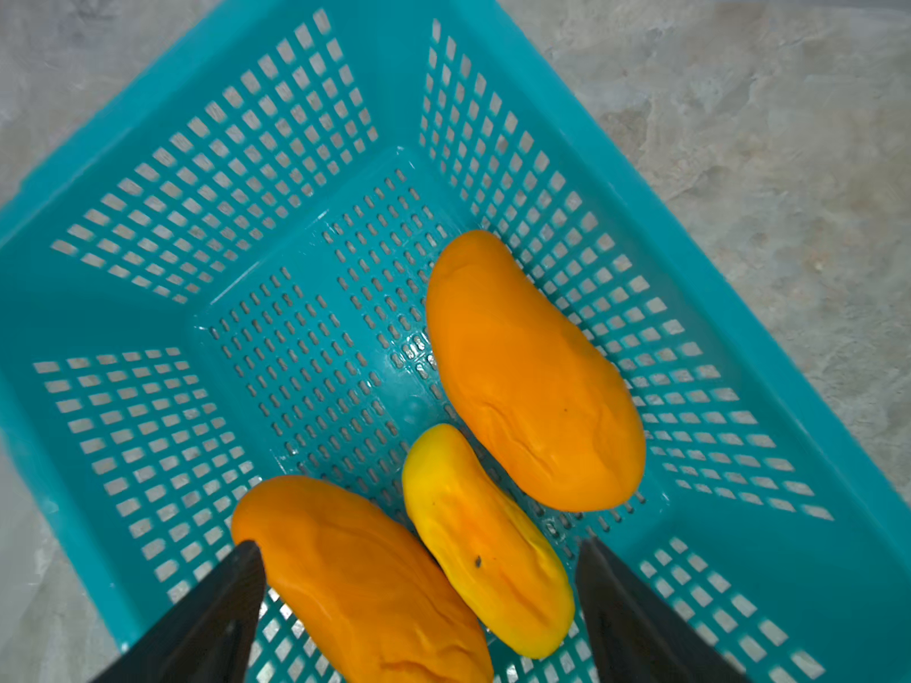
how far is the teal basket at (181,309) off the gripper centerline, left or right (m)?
0.165 m left

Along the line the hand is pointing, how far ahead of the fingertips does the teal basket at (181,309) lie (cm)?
Around 17.4 cm

